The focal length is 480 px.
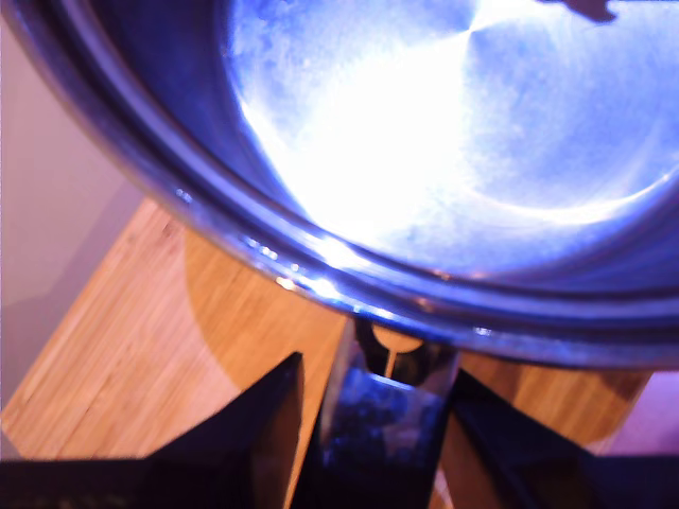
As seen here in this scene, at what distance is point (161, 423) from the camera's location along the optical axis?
0.789 feet

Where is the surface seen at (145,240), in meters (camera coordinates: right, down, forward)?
(-0.110, -0.013, 0.258)

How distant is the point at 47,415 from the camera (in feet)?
0.83

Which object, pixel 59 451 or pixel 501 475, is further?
pixel 59 451

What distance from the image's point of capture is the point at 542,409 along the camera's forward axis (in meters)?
0.19

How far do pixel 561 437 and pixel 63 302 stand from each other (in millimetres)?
341

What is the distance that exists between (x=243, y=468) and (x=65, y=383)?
21.8 centimetres

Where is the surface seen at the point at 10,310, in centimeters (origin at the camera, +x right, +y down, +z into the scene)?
(-23.6, 3.2, 33.3)

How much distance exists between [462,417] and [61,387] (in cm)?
24.0

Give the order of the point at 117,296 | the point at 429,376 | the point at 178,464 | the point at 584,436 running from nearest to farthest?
the point at 178,464, the point at 429,376, the point at 584,436, the point at 117,296

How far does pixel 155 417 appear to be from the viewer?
24.1cm

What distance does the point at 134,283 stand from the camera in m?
0.26

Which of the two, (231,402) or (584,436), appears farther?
(584,436)

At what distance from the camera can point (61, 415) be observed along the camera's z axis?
25.1 centimetres

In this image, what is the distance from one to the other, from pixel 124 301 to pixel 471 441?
0.711ft

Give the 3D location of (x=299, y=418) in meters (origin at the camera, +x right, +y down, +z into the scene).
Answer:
(-0.013, 0.040, 0.124)

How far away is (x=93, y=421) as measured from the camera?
0.810 feet

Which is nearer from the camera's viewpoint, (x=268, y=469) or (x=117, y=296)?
(x=268, y=469)

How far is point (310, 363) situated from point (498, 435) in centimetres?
14.6

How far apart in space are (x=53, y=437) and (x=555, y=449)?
0.26 meters

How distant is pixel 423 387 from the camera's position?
0.09 m

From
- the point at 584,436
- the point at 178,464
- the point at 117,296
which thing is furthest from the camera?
the point at 117,296

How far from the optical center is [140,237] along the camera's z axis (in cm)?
25.8
